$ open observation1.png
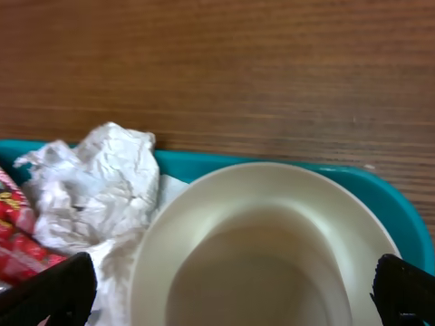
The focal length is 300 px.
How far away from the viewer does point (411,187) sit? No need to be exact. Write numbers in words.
sixteen centimetres
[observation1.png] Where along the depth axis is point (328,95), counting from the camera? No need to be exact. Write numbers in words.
eighteen centimetres
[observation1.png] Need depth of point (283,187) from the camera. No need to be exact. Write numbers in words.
fourteen centimetres
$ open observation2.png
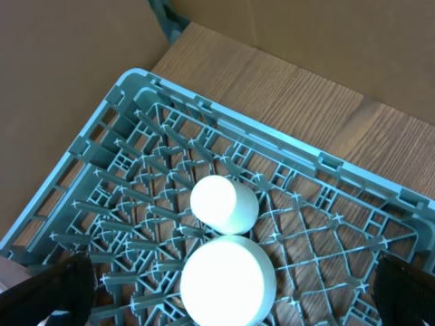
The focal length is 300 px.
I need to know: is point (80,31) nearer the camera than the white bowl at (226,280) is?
no
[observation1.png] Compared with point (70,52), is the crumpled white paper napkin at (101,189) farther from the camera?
no
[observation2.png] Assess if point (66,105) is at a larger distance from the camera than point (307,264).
yes
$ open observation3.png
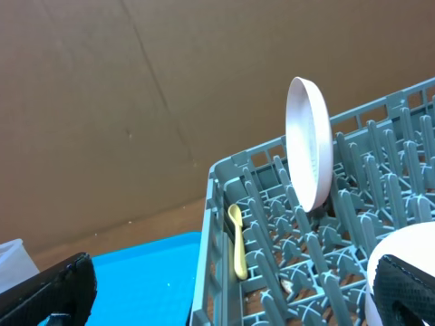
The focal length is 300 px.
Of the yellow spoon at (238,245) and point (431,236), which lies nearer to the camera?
point (431,236)
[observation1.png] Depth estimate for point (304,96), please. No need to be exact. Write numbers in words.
eighteen centimetres
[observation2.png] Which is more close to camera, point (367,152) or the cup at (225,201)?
the cup at (225,201)
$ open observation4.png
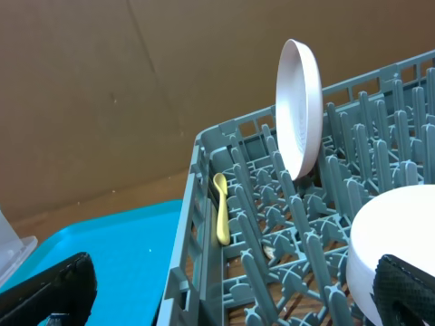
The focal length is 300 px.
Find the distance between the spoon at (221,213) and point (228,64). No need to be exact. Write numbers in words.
thirty centimetres
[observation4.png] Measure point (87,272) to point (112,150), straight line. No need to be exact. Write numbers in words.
sixty centimetres
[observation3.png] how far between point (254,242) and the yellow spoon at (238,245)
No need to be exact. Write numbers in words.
three centimetres
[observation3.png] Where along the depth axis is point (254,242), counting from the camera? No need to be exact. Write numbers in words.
forty-two centimetres
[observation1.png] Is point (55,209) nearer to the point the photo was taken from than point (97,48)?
yes
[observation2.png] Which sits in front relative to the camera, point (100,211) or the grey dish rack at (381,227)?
the grey dish rack at (381,227)
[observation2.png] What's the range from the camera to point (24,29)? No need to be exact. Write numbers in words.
forty centimetres
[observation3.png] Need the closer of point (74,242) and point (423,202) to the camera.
point (423,202)
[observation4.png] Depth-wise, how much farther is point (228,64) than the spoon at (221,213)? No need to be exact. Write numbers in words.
fifteen centimetres
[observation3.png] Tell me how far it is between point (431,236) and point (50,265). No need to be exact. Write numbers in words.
seventy-four centimetres
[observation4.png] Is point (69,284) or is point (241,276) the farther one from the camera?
point (241,276)
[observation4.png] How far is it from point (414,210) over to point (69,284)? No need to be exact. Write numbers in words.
twenty-one centimetres
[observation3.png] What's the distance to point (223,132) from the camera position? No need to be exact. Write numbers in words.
sixty-one centimetres
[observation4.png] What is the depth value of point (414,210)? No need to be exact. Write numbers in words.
twenty centimetres
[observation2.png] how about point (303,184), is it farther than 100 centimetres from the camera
no
